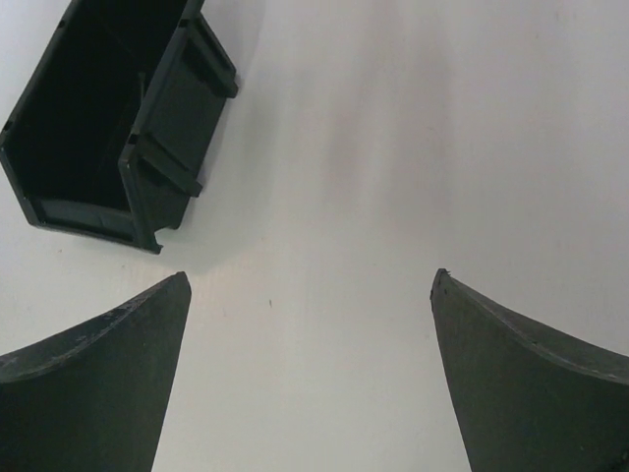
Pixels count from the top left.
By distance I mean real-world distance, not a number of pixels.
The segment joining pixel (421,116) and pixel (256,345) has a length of nineteen centimetres.
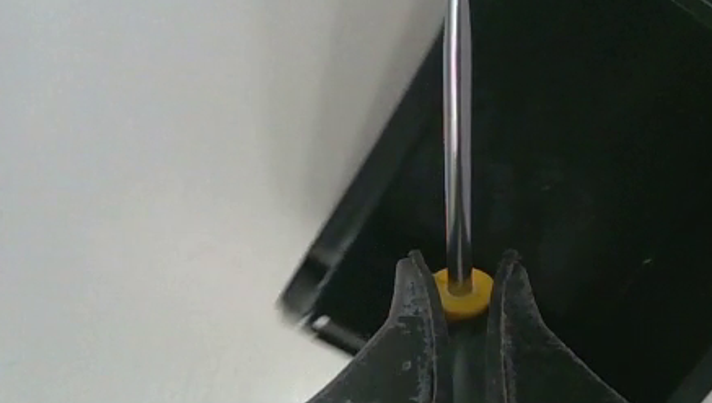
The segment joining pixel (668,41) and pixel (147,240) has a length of twenty-two centimetres.
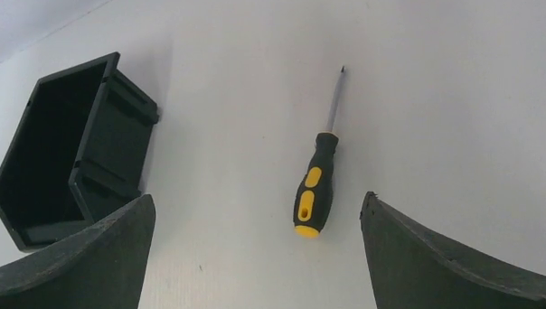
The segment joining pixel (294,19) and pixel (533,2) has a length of twenty centimetres.
